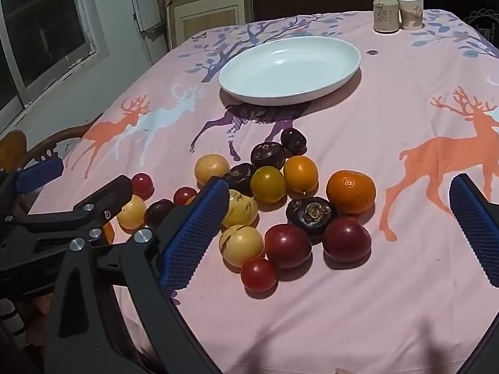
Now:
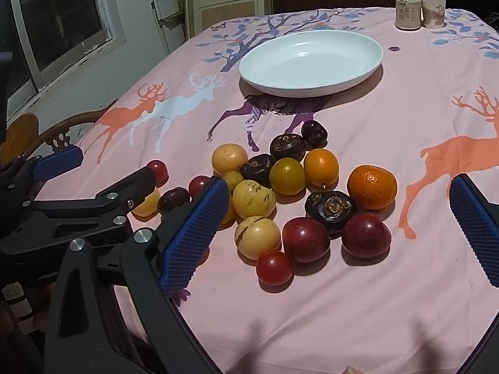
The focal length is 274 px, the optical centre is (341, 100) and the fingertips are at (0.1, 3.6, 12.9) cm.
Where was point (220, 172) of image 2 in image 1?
[203, 183]
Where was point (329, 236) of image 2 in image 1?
[310, 242]
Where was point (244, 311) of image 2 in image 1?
[232, 317]
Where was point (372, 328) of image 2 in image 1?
[358, 329]
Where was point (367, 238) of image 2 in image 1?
[347, 242]
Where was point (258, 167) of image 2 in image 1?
[239, 176]
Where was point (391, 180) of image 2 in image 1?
[369, 183]
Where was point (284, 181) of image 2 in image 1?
[265, 189]
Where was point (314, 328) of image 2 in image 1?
[302, 331]
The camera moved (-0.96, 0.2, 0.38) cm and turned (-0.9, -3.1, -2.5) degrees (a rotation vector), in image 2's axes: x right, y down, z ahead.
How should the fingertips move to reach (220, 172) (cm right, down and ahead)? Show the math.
In image 1: (203, 183)
Lens distortion: too large to triangulate
Depth by eye: about 28.0 cm
Right of the camera: about -13.6 cm
Down from the camera: about 8.1 cm
Offset = (right, down, depth) - fingertips = (-13.6, 8.1, 28.0) - (0.1, 3.6, 12.9) = (-13.7, 4.5, 15.1) cm
Between the fingers? no
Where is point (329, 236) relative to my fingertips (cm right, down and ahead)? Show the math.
In image 1: (310, 242)
Lens distortion: too large to triangulate
Depth by eye: about 20.2 cm
Right of the camera: about -1.0 cm
Down from the camera: about 11.0 cm
Offset = (right, down, depth) - fingertips = (-1.0, 11.0, 20.2) - (0.1, 3.6, 12.9) = (-1.1, 7.4, 7.3) cm
Between the fingers? no
